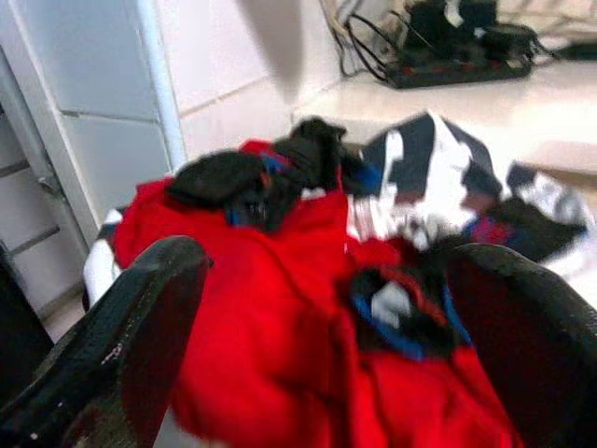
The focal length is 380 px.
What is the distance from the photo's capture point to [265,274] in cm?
19.3

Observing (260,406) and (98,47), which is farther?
(98,47)

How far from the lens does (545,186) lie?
0.289 metres

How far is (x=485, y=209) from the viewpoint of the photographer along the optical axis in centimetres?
26.9

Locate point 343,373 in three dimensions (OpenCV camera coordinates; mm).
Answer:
(19, 65, 160)

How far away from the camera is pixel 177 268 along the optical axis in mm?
80

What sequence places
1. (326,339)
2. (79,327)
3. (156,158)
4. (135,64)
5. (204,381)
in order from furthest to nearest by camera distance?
(156,158)
(135,64)
(326,339)
(204,381)
(79,327)

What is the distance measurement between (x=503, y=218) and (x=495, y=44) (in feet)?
1.654

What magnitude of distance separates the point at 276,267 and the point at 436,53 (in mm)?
632

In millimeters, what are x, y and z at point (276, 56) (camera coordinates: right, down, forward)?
(-26, -192, 441)

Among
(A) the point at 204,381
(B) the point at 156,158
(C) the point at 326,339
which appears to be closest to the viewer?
(A) the point at 204,381

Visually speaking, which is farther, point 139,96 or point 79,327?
point 139,96

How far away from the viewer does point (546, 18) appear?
0.732 m

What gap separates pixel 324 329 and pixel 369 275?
0.038m

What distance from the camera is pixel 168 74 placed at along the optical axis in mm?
296

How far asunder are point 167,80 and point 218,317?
215mm

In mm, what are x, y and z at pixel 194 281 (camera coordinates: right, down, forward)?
(-25, 15, 91)

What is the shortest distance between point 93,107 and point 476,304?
1.153 feet

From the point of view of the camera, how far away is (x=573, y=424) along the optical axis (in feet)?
0.203

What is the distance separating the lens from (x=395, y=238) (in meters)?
0.256

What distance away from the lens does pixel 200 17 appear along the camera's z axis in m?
0.310

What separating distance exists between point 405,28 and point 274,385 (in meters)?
0.757

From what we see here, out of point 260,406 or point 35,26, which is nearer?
point 260,406
